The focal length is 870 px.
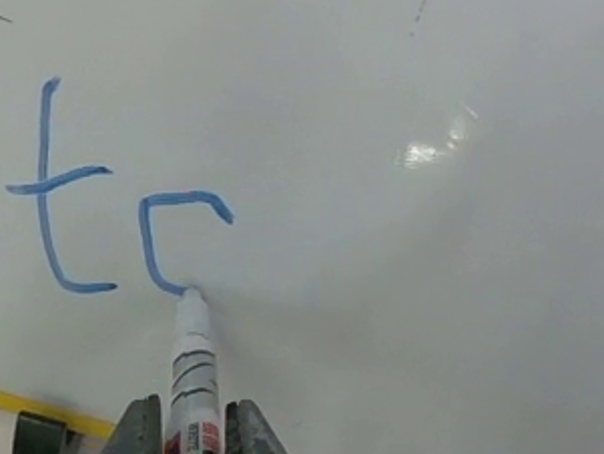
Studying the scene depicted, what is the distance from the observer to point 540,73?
0.603 feet

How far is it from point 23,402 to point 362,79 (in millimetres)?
128

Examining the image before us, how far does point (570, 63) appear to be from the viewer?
0.182 metres

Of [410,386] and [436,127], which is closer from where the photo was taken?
[436,127]

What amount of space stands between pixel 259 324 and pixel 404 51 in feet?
0.245

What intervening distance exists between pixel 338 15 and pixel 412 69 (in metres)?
0.019

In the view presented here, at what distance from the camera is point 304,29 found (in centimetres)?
18.3

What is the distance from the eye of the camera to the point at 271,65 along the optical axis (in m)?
0.187

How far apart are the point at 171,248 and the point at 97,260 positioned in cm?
1.9

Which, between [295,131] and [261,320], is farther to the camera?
[261,320]

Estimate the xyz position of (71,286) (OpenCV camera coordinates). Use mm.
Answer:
(-59, 15, 214)

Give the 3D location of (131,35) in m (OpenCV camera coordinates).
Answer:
(-0.037, -0.040, 0.186)

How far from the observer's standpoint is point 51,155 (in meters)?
0.199

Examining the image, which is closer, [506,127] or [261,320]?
[506,127]

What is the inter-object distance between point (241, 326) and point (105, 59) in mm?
73

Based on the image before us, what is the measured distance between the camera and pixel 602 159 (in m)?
0.191

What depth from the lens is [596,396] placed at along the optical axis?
0.721 feet

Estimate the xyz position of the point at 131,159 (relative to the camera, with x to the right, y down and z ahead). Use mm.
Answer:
(-39, -15, 198)

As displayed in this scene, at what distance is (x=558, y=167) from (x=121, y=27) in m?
0.097

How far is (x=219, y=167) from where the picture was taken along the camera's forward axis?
198 mm

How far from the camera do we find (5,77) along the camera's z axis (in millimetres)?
191
